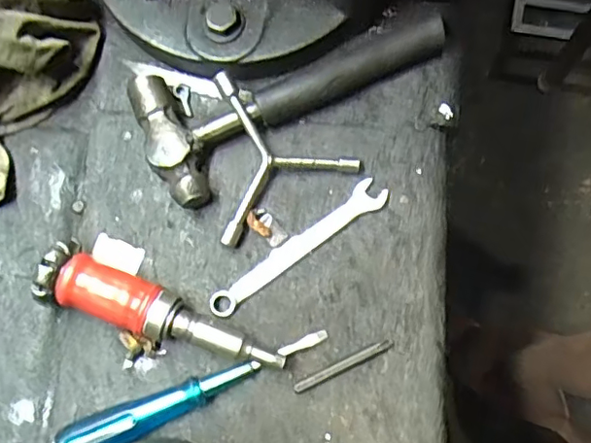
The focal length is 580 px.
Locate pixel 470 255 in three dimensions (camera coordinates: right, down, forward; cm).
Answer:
(37.9, 7.3, 124.9)

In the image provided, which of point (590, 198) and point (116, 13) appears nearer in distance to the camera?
point (116, 13)

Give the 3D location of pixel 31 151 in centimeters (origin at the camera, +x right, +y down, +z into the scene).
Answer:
(-21.3, -5.7, 46.6)

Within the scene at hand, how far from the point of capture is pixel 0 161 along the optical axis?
0.46 meters

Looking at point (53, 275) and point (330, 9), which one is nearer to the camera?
point (53, 275)

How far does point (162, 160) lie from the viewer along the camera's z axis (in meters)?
0.42

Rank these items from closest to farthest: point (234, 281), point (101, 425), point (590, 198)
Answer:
point (101, 425), point (234, 281), point (590, 198)

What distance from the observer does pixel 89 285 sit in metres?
0.40

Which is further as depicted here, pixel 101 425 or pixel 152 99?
pixel 152 99

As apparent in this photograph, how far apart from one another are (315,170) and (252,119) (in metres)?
0.06

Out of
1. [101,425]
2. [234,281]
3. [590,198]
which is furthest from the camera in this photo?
[590,198]

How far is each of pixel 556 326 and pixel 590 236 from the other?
0.23 meters

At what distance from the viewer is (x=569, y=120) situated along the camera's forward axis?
4.368ft

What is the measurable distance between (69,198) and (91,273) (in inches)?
3.25

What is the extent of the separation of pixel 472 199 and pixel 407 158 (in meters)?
0.90

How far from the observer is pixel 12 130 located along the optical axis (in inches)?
18.43

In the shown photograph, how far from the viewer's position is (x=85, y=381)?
427mm

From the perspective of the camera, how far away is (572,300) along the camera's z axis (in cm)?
122.4

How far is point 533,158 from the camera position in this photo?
4.310ft

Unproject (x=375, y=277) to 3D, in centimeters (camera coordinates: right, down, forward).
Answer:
(5.9, 4.1, 42.8)

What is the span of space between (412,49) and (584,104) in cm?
108.2

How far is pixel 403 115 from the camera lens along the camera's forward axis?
454 millimetres

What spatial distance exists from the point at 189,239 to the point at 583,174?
3.716ft
